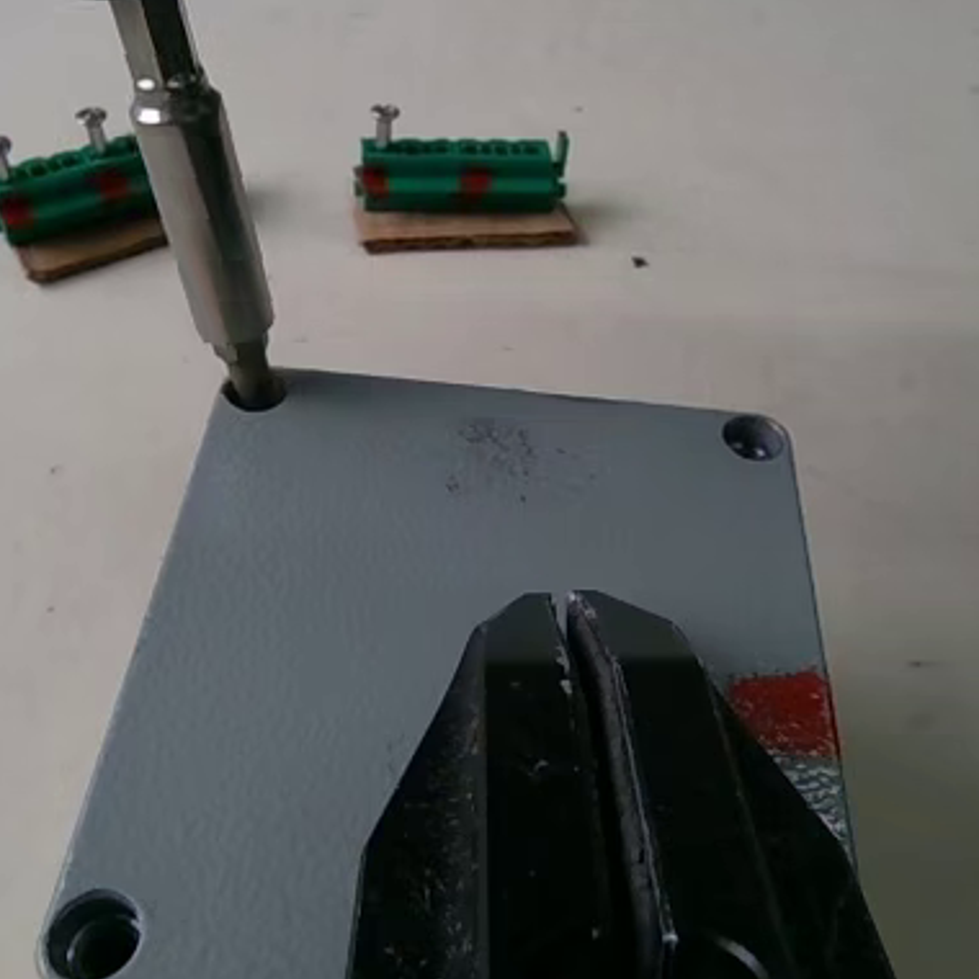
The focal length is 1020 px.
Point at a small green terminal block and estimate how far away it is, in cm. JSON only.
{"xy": [81, 189], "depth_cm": 21.6}
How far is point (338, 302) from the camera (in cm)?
22.0
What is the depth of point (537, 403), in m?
0.128
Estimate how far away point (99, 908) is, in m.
0.090
